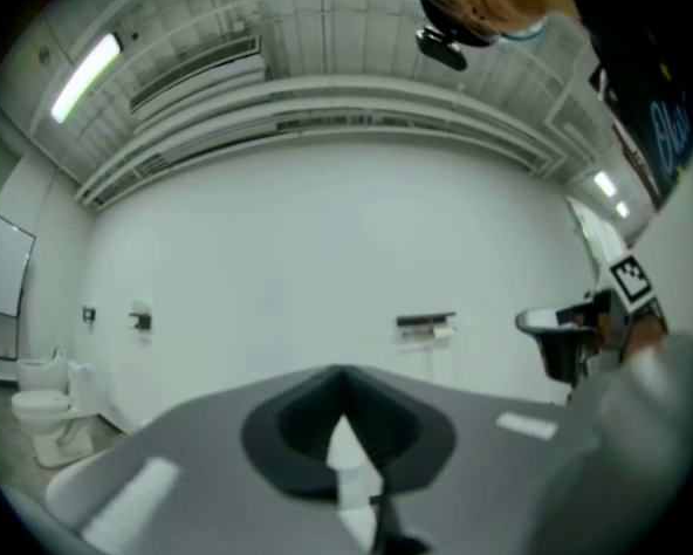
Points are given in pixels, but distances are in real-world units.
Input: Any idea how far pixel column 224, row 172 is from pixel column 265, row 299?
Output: About 1189 mm
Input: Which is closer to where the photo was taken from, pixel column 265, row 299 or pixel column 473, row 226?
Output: Pixel column 265, row 299
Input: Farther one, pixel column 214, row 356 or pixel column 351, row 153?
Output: Pixel column 351, row 153
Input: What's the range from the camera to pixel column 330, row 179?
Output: About 1132 mm
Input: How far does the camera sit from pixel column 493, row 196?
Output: About 1189 mm
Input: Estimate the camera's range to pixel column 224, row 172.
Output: About 1161 mm
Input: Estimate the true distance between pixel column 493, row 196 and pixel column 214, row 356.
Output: About 2306 mm
